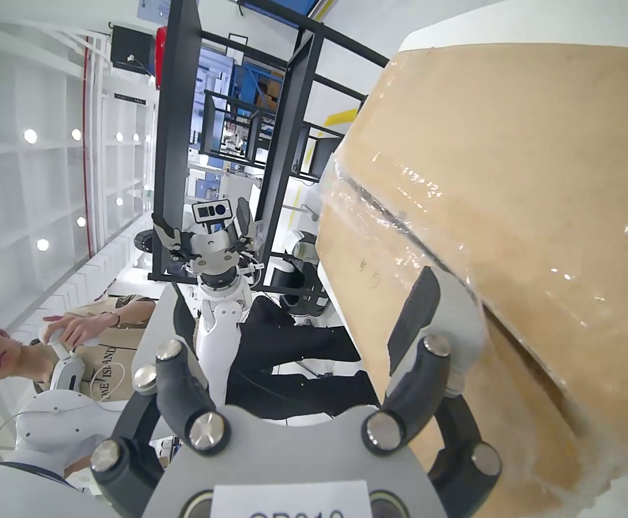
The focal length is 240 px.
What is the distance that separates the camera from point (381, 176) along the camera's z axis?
0.21 meters

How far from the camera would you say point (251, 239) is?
357 mm

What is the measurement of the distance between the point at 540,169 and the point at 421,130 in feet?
0.30

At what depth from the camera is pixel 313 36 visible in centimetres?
54.2

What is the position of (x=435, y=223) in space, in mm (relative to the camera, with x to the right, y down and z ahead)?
(82, -21, 153)

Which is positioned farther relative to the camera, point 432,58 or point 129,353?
point 129,353

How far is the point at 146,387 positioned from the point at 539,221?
0.17m

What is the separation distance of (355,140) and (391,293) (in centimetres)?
16.7

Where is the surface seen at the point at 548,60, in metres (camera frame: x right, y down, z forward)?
(0.123, -0.102, 0.106)

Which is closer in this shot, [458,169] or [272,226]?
[458,169]

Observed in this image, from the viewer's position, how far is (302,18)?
0.50m

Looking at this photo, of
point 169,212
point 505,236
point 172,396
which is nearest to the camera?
point 172,396

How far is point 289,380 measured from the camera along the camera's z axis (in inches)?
33.38

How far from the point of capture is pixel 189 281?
0.76m

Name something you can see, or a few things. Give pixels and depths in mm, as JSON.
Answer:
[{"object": "box", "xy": [491, 187], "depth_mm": 126}]

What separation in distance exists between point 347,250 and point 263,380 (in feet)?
2.31

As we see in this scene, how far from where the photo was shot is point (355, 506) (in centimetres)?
5.2

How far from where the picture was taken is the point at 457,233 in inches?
5.45
